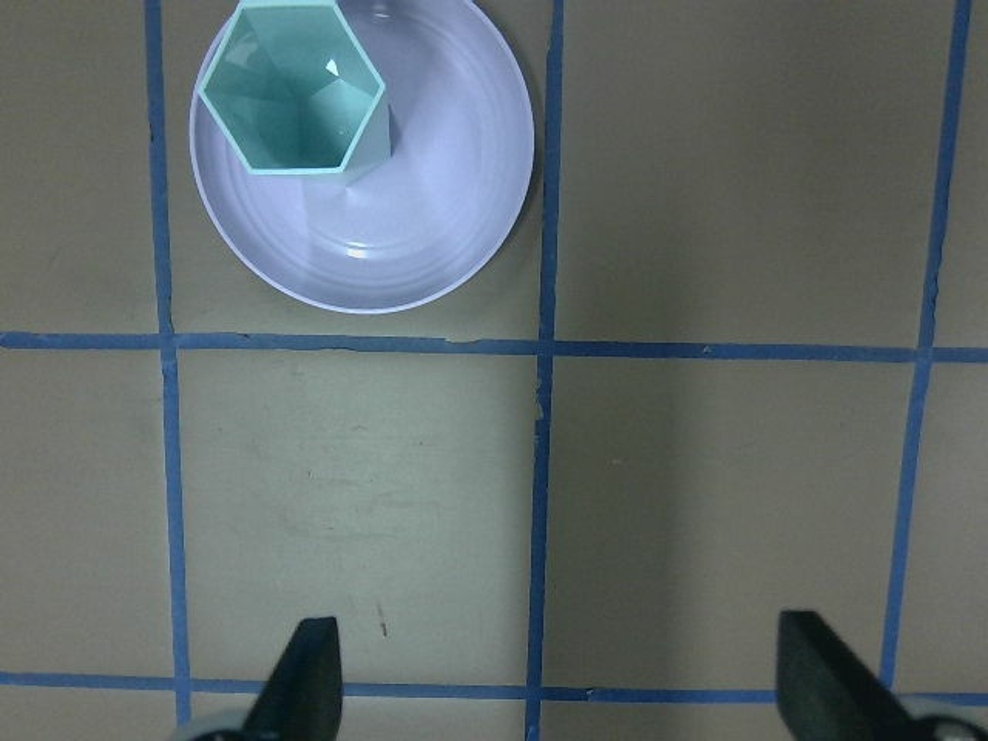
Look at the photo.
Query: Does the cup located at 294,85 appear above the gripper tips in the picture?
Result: Yes.
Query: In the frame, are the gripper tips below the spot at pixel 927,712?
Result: No.
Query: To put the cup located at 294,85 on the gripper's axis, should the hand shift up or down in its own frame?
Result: Up.
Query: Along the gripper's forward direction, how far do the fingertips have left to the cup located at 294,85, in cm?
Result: Around 27.1cm.
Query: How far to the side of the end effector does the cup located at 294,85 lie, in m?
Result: Left 0.131m.
